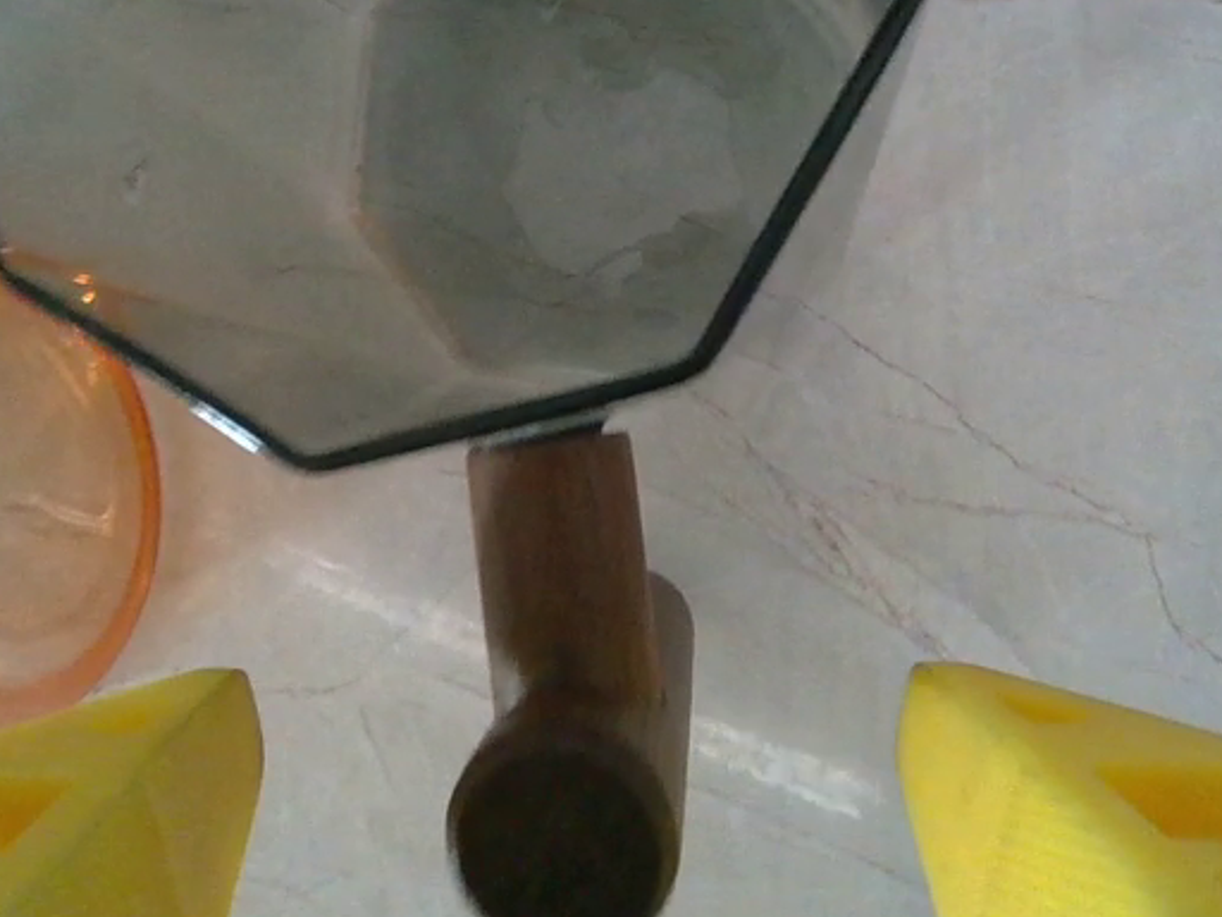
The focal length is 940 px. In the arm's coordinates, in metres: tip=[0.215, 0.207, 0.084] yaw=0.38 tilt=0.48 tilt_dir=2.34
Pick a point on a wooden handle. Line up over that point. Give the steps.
Wooden handle: pixel (559, 674)
Spot straight below the gripper: (574, 717)
Gap right in the picture ≈ 0.000 m
Gap up in the picture ≈ 0.006 m
Picture right, in the arm's axes = (cos(yaw), sin(yaw)) = (cos(0.38), sin(0.38)) = (0.929, 0.371)
Picture up, in the arm's axes = (-sin(yaw), cos(yaw)) = (-0.371, 0.929)
Move = gap right × picture right + gap up × picture up = 0.000 × (0.929, 0.371) + 0.006 × (-0.371, 0.929) = (-0.002, 0.006) m
New position = tip + move = (0.215, 0.207) + (-0.002, 0.006) = (0.213, 0.213) m
Distance to move = √((-0.002)² + 0.006²) = 0.006 m
Lined up before the move (within 0.02 m)? 0.006 < 0.02, so yes
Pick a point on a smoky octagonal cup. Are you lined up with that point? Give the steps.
Smoky octagonal cup: pixel (430, 101)
Spot straight below the gripper: (574, 717)
Gap right in the picture ≈ -0.039 m
Gap up in the picture ≈ 0.080 m
Picture right, in the arm's axes = (cos(yaw), sin(yaw)) = (cos(0.38), sin(0.38)) = (0.929, 0.371)
Picture up, in the arm's axes = (-sin(yaw), cos(yaw)) = (-0.371, 0.929)
Move = gap right × picture right + gap up × picture up = -0.039 × (0.929, 0.371) + 0.080 × (-0.371, 0.929) = (-0.066, 0.060) m
New position = tip + move = (0.215, 0.207) + (-0.066, 0.060) = (0.149, 0.267) m
Distance to move = √((-0.066)² + 0.060²) = 0.089 m
Lined up (within 0.02 m)? 0.089 ≥ 0.02, so no
